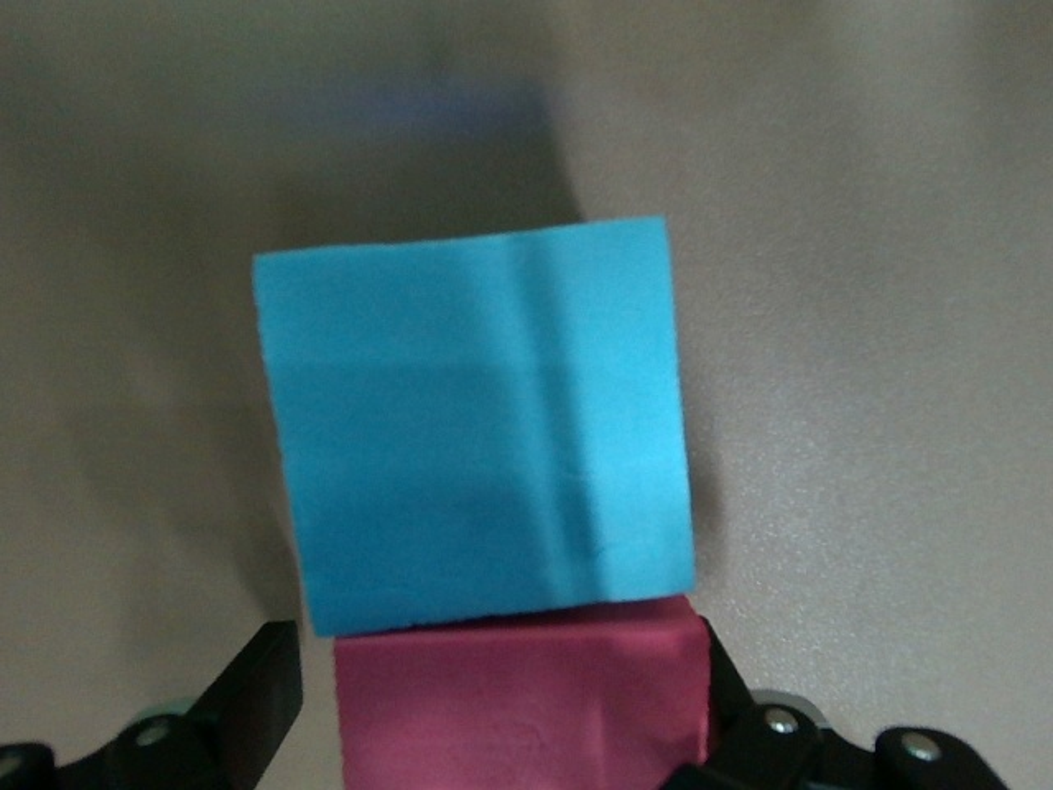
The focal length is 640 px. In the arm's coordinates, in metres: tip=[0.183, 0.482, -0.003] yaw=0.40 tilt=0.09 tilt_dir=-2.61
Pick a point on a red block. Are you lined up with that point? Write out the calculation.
Red block: pixel (525, 700)
Spot straight below the gripper: (489, 626)
Error right in the picture ≈ 0.015 m
Error up in the picture ≈ 0.018 m (as if seen from straight overhead; perspective puts the point's pixel below the landing spot)
Picture right, in the arm's axes = (cos(yaw), sin(yaw)) = (cos(0.40), sin(0.40)) = (0.921, 0.389)
Picture up, in the arm's axes = (-sin(yaw), cos(yaw)) = (-0.389, 0.921)
Move = error right × picture right + error up × picture up = 0.015 × (0.921, 0.389) + 0.018 × (-0.389, 0.921) = (0.007, 0.022) m
New position = tip + move = (0.183, 0.482) + (0.007, 0.022) = (0.190, 0.504) m
Length of the move = √(0.007² + 0.022²) = 0.023 m
Lined up (within 0.02 m)? 0.023 ≥ 0.02, so no
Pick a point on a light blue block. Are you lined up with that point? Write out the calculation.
Light blue block: pixel (477, 436)
Spot straight below the gripper: (489, 626)
Error right in the picture ≈ 0.009 m
Error up in the picture ≈ 0.061 m
Picture right, in the arm's axes = (cos(yaw), sin(yaw)) = (cos(0.40), sin(0.40)) = (0.921, 0.389)
Picture up, in the arm's axes = (-sin(yaw), cos(yaw)) = (-0.389, 0.921)
Move = error right × picture right + error up × picture up = 0.009 × (0.921, 0.389) + 0.061 × (-0.389, 0.921) = (-0.015, 0.060) m
New position = tip + move = (0.183, 0.482) + (-0.015, 0.060) = (0.168, 0.542) m
Length of the move = √((-0.015)² + 0.060²) = 0.062 m
Lined up (within 0.02 m)? 0.062 ≥ 0.02, so no
